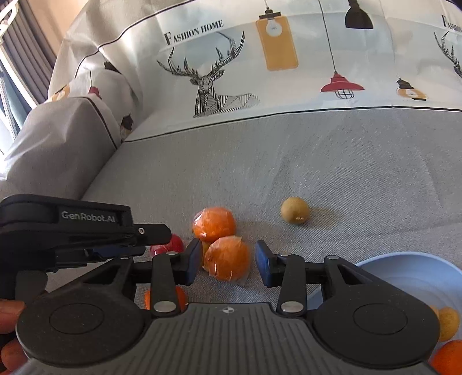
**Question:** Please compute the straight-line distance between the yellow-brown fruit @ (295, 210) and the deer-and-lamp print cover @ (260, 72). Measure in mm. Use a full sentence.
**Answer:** The distance from the yellow-brown fruit @ (295, 210) to the deer-and-lamp print cover @ (260, 72) is 300 mm.

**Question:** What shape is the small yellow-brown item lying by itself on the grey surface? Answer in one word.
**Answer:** Round

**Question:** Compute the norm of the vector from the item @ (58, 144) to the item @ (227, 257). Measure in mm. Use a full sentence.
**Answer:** distance from the item @ (58, 144) to the item @ (227, 257) is roughly 315 mm

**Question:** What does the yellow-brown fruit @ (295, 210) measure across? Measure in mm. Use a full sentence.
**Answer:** A grasp on the yellow-brown fruit @ (295, 210) requires a jaw opening of about 29 mm.

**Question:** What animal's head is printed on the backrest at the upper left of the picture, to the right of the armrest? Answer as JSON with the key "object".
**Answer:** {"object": "deer"}

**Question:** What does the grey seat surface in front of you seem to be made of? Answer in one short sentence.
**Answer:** It seems to be made of woven fabric.

